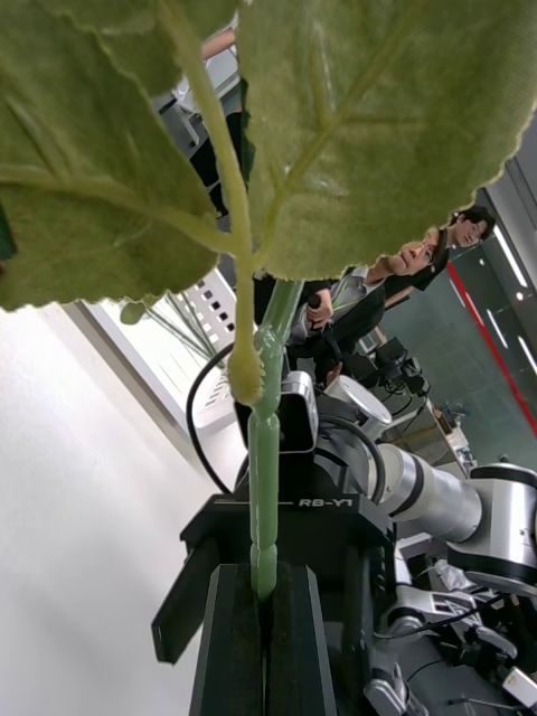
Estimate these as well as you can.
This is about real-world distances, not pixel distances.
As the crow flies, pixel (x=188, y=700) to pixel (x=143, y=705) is 6 centimeters.
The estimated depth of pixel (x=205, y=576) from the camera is 23 centimeters.
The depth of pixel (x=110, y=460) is 51 centimeters.
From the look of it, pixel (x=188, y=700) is 44 centimeters from the camera.
